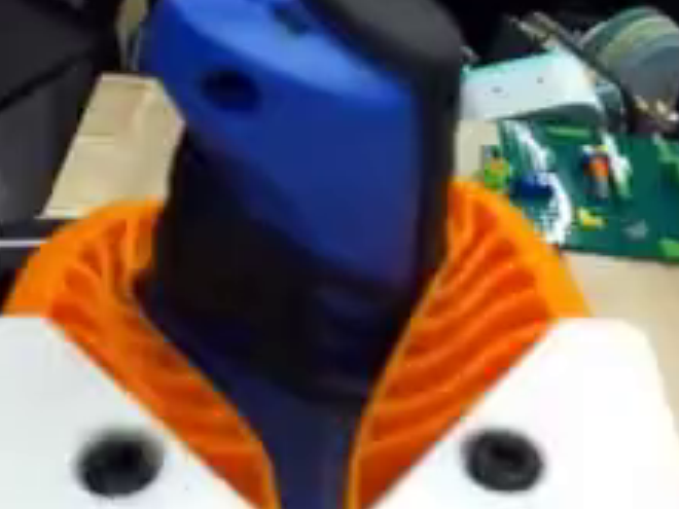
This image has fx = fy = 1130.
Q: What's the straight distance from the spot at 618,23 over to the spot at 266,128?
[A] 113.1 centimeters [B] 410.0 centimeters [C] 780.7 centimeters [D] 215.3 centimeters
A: A
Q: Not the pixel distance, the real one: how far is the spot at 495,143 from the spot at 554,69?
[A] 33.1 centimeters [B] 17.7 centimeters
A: B
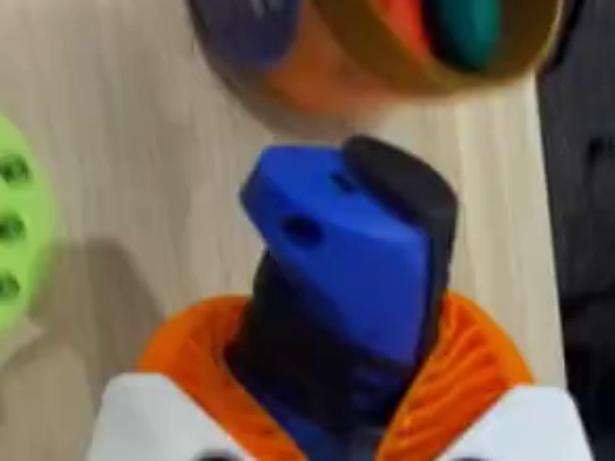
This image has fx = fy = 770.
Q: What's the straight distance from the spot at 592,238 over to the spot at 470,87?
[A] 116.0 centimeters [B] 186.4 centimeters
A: B
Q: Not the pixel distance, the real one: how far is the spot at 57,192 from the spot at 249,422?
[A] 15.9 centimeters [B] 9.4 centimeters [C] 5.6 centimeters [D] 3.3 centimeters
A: A
